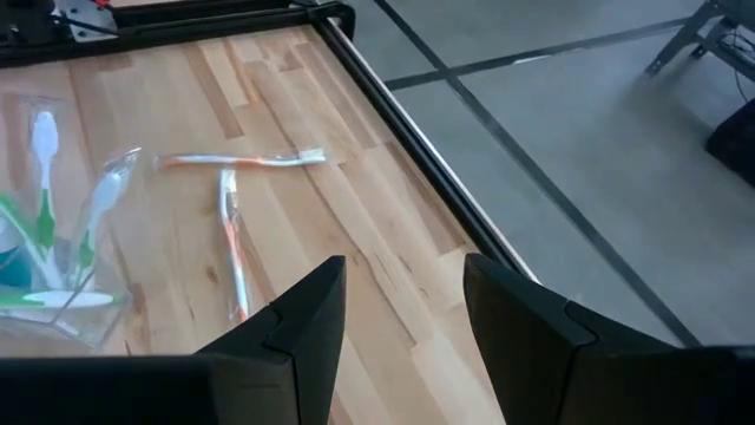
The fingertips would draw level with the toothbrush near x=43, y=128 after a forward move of sixteen centimetres.
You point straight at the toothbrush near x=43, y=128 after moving twenty-three centimetres to the left and two centimetres up.
